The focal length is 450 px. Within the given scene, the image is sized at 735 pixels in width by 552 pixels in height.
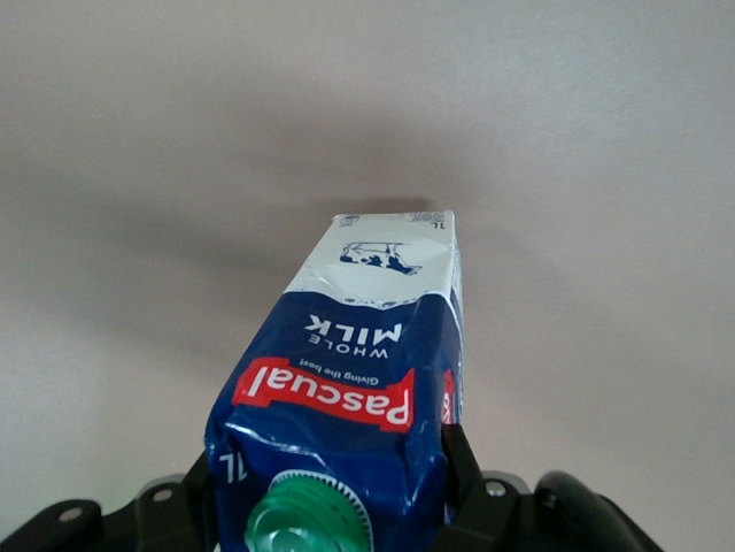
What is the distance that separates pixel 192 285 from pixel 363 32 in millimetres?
226

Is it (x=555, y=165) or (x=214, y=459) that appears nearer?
(x=214, y=459)

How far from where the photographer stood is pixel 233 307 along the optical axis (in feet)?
1.18

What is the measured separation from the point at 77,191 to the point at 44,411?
23.7 cm

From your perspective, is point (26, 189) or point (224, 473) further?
point (26, 189)

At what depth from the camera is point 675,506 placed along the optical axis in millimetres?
369

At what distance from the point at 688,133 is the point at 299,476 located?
0.980 ft

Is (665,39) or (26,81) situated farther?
(26,81)

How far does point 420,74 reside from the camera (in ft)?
0.91

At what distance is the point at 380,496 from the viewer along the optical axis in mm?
109

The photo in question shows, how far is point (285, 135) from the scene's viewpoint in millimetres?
303

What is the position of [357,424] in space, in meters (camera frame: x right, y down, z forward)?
(-0.003, 0.039, 0.118)

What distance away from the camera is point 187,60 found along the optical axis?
294 mm

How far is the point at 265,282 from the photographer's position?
0.35m

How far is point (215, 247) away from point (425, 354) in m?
0.25

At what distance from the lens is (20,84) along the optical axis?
317mm

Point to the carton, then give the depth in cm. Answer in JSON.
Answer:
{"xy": [362, 380], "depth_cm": 13.3}

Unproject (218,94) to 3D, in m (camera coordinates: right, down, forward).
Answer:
(-0.103, -0.124, 0.300)
